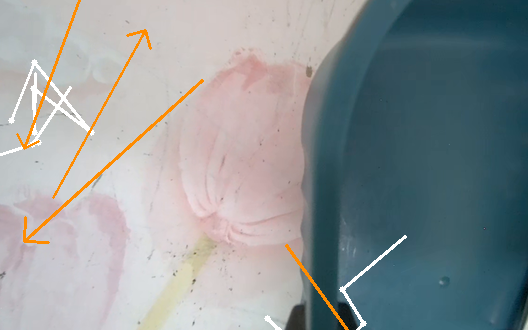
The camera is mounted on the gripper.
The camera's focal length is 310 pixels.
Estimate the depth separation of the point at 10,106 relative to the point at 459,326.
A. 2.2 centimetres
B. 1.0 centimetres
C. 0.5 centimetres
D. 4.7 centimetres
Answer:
D. 4.7 centimetres
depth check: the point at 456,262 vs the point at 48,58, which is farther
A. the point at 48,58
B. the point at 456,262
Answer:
A. the point at 48,58
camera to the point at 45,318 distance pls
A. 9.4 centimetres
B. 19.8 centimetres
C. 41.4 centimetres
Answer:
B. 19.8 centimetres
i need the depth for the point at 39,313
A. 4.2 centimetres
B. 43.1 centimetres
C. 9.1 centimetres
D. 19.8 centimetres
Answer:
D. 19.8 centimetres
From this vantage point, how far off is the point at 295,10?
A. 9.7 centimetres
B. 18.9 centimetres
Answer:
B. 18.9 centimetres
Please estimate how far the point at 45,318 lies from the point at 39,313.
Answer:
0.4 centimetres
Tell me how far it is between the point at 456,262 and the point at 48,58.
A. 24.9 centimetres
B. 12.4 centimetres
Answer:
A. 24.9 centimetres
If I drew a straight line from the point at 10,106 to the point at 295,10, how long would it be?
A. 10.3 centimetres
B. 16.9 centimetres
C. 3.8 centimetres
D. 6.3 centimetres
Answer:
B. 16.9 centimetres
